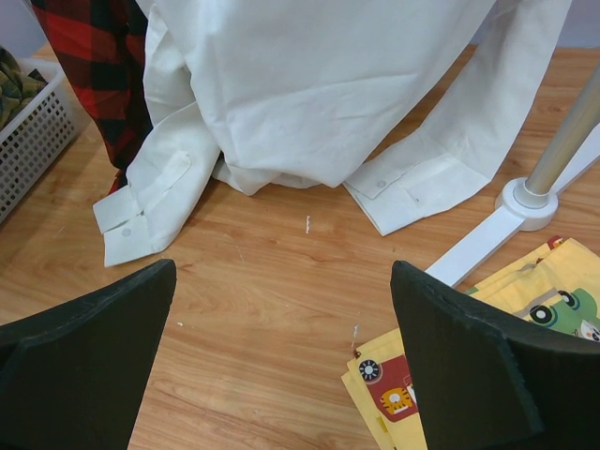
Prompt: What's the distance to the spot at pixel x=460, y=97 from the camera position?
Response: Roughly 477 mm.

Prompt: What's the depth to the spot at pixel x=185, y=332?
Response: 396 mm.

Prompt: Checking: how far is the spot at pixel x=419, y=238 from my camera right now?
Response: It's 421 mm away.

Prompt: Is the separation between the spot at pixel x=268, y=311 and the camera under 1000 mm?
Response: yes

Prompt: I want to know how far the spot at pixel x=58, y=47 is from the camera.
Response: Somewhere near 365 mm.

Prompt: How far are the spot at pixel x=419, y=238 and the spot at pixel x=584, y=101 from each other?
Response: Somewhere around 196 mm.

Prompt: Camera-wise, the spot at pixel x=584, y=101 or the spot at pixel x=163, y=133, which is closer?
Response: It looks like the spot at pixel x=584, y=101 is nearer.

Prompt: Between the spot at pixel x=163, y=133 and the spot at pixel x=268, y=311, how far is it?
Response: roughly 249 mm

